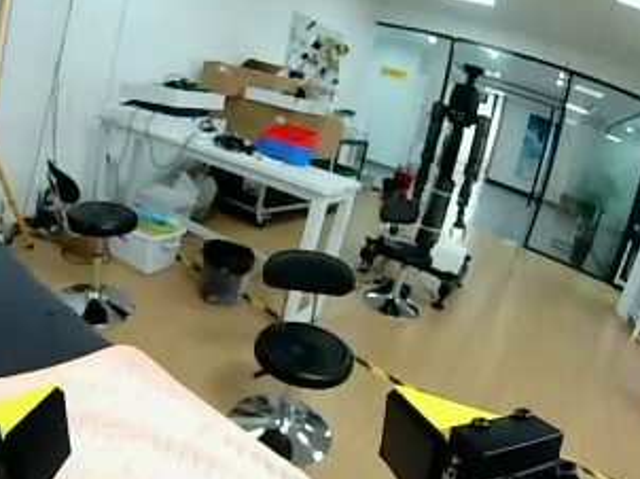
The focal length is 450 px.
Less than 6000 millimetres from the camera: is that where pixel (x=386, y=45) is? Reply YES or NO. YES
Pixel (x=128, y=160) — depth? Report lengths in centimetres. 250.2 centimetres
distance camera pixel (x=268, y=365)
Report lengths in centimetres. 126.9 centimetres
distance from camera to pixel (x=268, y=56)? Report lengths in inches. 130.4 inches
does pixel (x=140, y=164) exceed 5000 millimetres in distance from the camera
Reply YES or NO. NO
